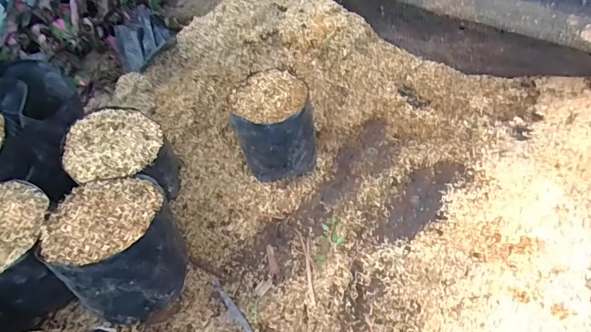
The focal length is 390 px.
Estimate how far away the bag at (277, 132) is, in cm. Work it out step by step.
Endpoints: (270, 68), (270, 182)
Actual size ≈ 22.1 cm
Apparent size = 182 - 68 = 114 px
Distance = focal length × actual size / apparent size = 390 × 22.1 / 114 = 75.6 cm
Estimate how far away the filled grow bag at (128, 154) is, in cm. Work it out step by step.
Endpoints: (61, 162), (181, 162)
Actual size ≈ 20.8 cm
Apparent size = 181 - 61 = 120 px
Distance = focal length × actual size / apparent size = 390 × 20.8 / 120 = 67.6 cm
